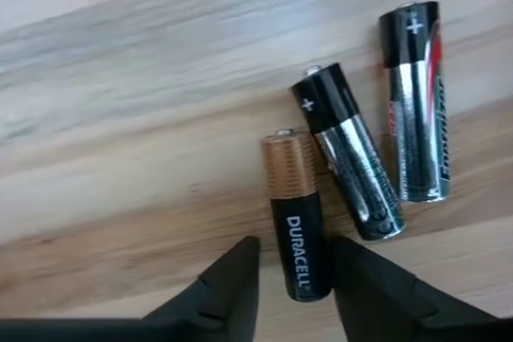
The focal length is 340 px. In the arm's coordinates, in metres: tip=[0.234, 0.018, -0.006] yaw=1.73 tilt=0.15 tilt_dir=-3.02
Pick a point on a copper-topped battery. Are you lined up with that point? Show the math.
Copper-topped battery: pixel (292, 215)
Where the gripper would land: (293, 253)
Offset right in the image ≈ -0.001 m
Offset up in the image ≈ 0.016 m
Image right, in the arm's axes = (cos(yaw), sin(yaw)) = (cos(1.73), sin(1.73)) = (-0.159, 0.987)
Image up, in the arm's axes = (-sin(yaw), cos(yaw)) = (-0.987, -0.159)
Move = offset right * image right + offset up * image up = -0.001 * (-0.159, 0.987) + 0.016 * (-0.987, -0.159) = (-0.016, -0.004) m
Goal = tip + move = (0.234, 0.018) + (-0.016, -0.004) = (0.218, 0.014) m
Length of the move = sqrt((-0.016)^2 + (-0.004)^2) = 0.016 m
Lined up (within 0.02 m)? 0.016 < 0.02, so yes
